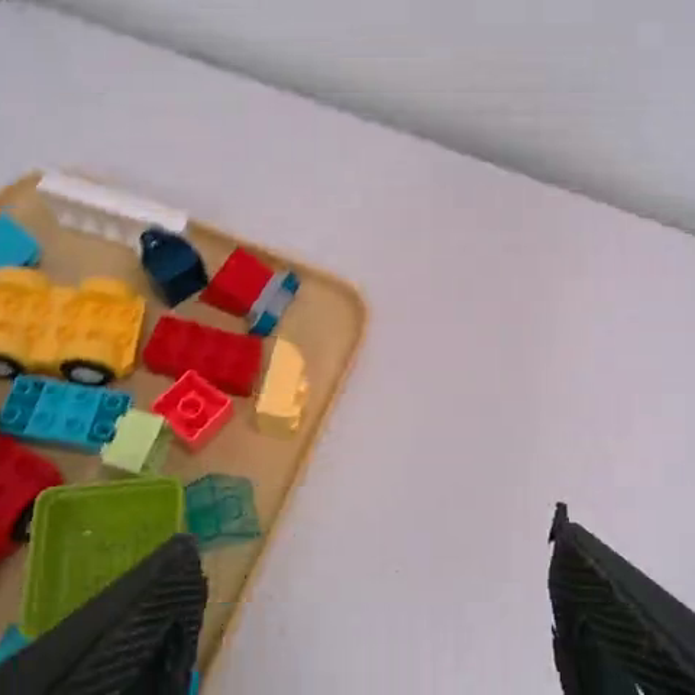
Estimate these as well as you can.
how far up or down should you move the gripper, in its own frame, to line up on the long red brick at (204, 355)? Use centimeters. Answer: down 7 cm
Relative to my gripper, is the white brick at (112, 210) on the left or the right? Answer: left
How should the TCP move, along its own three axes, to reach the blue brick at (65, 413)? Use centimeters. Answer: left 17 cm, then down 9 cm, then forward 19 cm
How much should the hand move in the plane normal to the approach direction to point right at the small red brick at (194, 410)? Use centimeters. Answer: left 10 cm, then down 10 cm
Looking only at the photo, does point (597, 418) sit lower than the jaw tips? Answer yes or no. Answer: no
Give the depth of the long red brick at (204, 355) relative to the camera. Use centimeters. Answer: 33 cm
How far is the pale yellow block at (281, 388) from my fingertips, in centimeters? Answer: 23 cm
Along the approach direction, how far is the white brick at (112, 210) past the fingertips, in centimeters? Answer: 29 cm
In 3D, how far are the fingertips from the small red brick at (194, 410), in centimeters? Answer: 25 cm
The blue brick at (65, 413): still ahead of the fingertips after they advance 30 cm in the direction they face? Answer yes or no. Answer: no
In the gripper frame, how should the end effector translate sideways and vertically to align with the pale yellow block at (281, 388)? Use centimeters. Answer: left 5 cm, then down 8 cm
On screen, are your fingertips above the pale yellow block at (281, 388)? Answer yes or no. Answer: no
